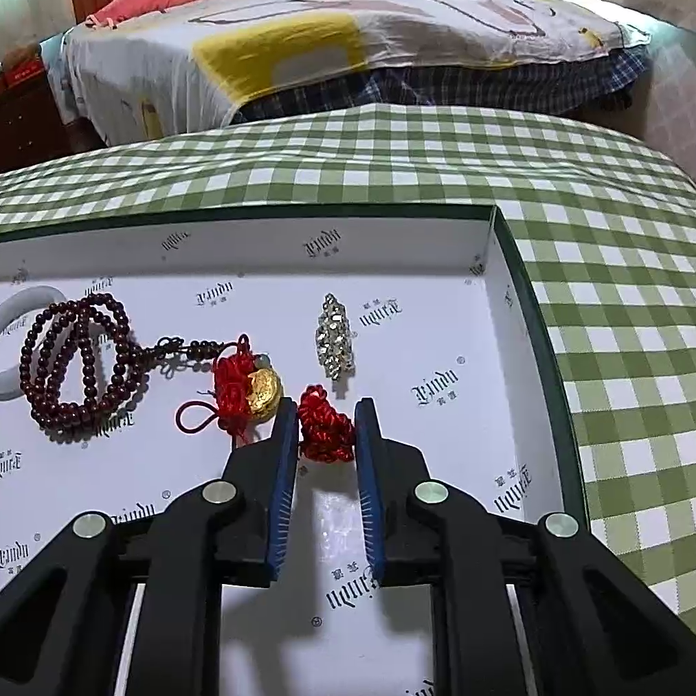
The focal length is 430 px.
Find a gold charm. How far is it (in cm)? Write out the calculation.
Position in the image: (263, 395)
Opposite edges: (265, 367), (265, 422)
Size in the image = 422 − 367 = 55 px
True size ≈ 2.0 cm
Depth = focal length × true size / size in the image = 430 × 2.0 / 55 = 15.6 cm
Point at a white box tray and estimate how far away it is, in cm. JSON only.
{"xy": [224, 249], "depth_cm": 19.7}
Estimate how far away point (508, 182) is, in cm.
23.2
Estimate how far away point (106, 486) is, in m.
0.131
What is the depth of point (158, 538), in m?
0.062
